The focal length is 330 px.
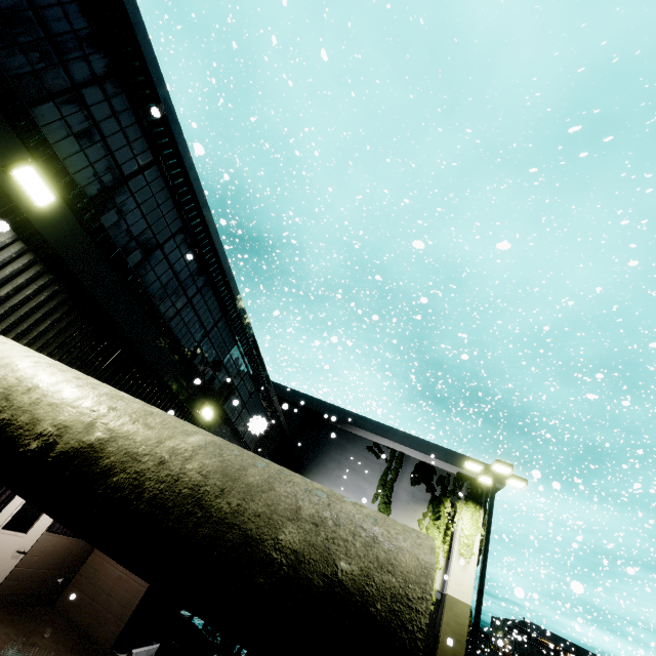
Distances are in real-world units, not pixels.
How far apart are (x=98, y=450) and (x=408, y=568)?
227 centimetres

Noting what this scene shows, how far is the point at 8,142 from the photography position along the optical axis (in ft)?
12.0

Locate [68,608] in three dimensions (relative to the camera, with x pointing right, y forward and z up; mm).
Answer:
(-6703, 8461, -7231)

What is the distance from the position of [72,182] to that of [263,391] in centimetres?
868

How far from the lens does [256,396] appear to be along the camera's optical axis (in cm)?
1177

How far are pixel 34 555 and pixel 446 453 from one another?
15.6 meters

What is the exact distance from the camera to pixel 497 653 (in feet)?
236

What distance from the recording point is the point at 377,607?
1792 millimetres

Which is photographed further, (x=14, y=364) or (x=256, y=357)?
(x=256, y=357)

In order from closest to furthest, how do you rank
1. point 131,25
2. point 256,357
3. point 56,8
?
point 56,8, point 131,25, point 256,357

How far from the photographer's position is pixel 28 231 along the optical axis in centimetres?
404

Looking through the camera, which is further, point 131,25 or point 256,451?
point 256,451

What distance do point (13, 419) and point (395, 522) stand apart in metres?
3.06

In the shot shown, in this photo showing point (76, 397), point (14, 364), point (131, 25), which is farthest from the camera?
point (131, 25)

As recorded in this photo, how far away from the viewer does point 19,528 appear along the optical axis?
714 cm

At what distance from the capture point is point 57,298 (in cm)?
458

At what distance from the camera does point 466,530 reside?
1466cm

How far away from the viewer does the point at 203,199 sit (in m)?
6.33

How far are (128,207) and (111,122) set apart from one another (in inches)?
46.1

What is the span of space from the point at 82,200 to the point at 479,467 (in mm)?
16370

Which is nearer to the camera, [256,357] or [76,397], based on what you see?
[76,397]

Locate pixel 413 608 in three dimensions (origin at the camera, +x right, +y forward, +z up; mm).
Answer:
(467, 1790, -1530)

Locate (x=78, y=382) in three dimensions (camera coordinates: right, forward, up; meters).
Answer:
(-2.28, 2.99, -0.50)
